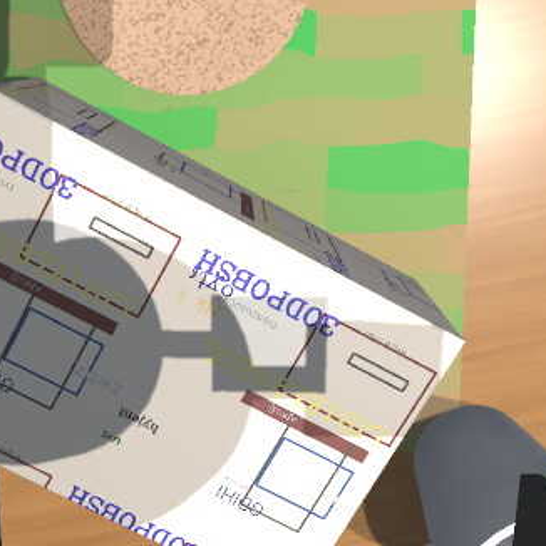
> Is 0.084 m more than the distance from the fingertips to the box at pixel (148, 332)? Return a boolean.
False
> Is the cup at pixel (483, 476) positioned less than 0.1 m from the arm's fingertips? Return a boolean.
False
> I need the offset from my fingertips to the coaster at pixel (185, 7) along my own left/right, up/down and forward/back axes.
0.023 m left / 0.095 m up / 0.192 m forward.
